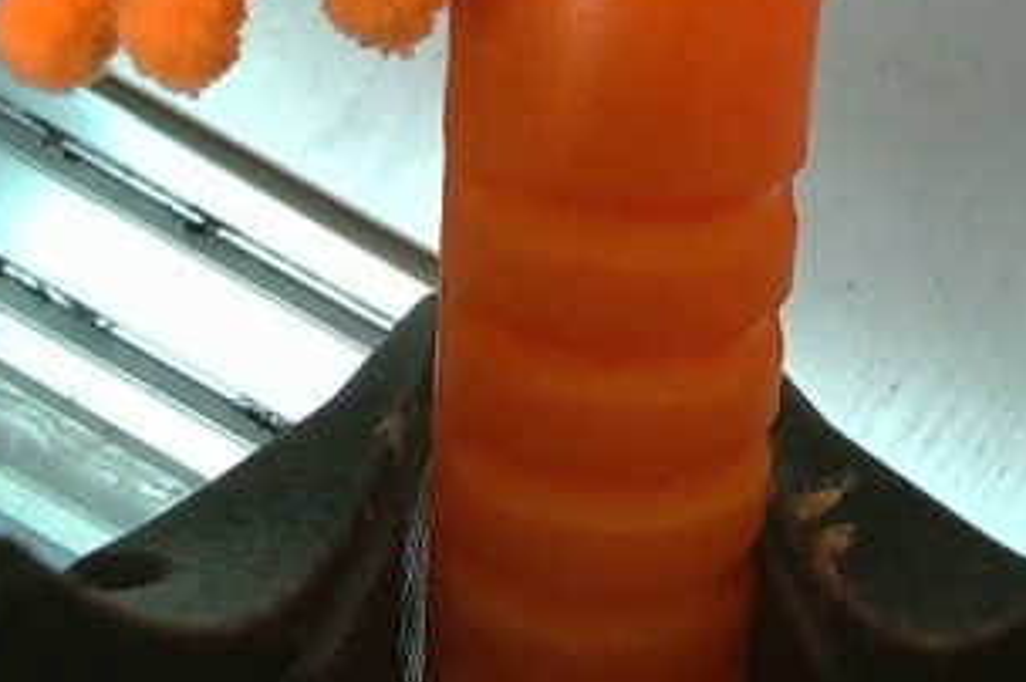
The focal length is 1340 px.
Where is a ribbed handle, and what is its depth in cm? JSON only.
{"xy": [629, 82], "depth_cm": 7.8}
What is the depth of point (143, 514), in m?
0.270
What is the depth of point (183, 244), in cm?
26.5
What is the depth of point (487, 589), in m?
0.088
